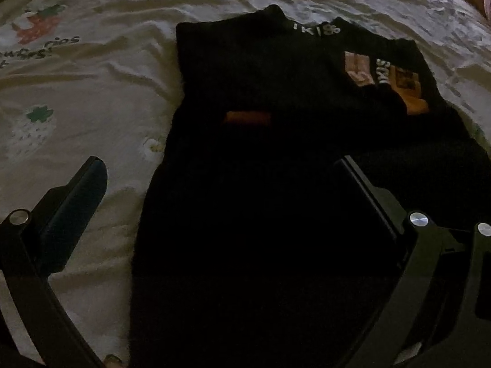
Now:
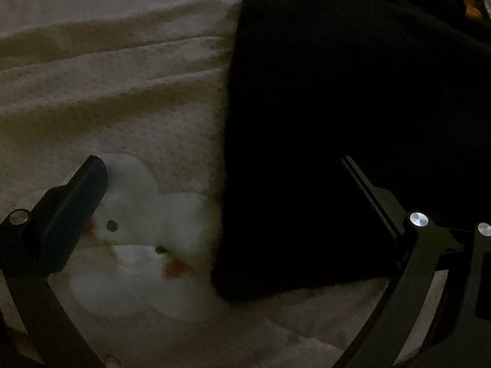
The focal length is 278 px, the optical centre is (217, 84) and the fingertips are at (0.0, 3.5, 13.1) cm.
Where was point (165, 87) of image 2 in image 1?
[88, 272]
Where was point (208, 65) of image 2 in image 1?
[119, 253]
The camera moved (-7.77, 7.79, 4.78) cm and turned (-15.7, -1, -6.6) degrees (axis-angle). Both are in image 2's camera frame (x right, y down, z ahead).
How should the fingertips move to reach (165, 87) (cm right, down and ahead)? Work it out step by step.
Match in image 1: (88, 272)
Lens distortion: too large to triangulate
Depth by eye ≈ 13.8 cm
Right of the camera = (x - centre x) * depth / focal length = (165 - 217) * 13.8 / 278 = -2.6 cm
Down from the camera = (y - centre y) * depth / focal length = (87 - 84) * 13.8 / 278 = 0.1 cm
From the fingertips = (right, down, depth) - fingertips = (-2.6, 0.1, 13.8) - (0.0, 3.5, 13.1) = (-2.6, -3.4, 0.7) cm
Would closing now pinch that exact spot? no
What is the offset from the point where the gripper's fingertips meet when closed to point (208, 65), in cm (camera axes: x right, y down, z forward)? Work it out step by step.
Match in image 1: (119, 253)
Lens distortion: too large to triangulate
Depth by eye ≈ 15.3 cm
Right of the camera = (x - centre x) * depth / focal length = (208 - 217) * 15.3 / 278 = -0.5 cm
Down from the camera = (y - centre y) * depth / focal length = (65 - 84) * 15.3 / 278 = -1.0 cm
From the fingertips = (right, down, depth) - fingertips = (-0.5, -1.0, 15.3) - (0.0, 3.5, 13.1) = (-0.5, -4.5, 2.2) cm
Would closing now pinch that exact spot? no
